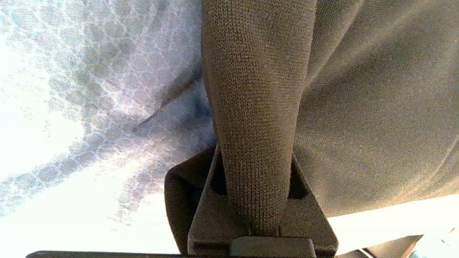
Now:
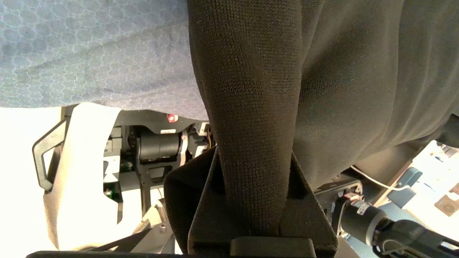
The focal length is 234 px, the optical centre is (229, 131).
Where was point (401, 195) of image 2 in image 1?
out of view
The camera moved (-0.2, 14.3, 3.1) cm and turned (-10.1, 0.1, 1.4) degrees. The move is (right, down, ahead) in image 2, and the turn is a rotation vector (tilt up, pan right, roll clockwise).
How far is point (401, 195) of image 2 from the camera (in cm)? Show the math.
In image 1: out of view, so can't triangulate
Depth by eye ≈ 107.1 cm
